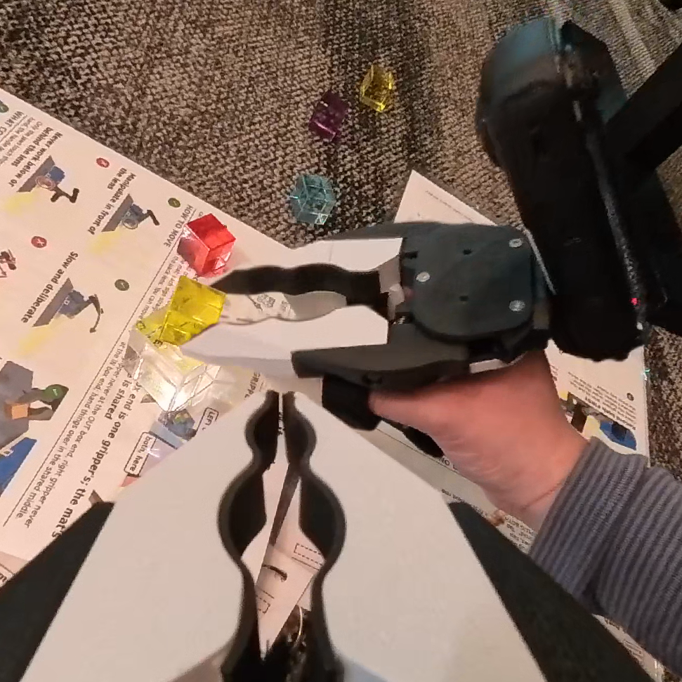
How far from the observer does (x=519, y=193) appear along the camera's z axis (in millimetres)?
207

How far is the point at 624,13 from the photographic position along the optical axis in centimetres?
130.2

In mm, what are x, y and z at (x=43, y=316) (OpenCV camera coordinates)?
(-167, -12, 310)

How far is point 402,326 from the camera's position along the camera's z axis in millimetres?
243

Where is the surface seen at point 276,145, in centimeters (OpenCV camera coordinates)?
(-5.7, -15.4, 50.6)

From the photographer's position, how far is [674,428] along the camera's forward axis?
0.550m

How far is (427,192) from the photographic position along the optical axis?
577 millimetres

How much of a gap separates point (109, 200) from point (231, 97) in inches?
7.08

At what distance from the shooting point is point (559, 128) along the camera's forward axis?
0.192 metres

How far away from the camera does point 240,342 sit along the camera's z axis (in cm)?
25.6

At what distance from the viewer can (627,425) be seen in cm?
51.6

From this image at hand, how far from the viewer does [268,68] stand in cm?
56.9

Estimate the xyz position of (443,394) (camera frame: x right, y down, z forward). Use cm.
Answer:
(4.4, 2.6, 25.5)
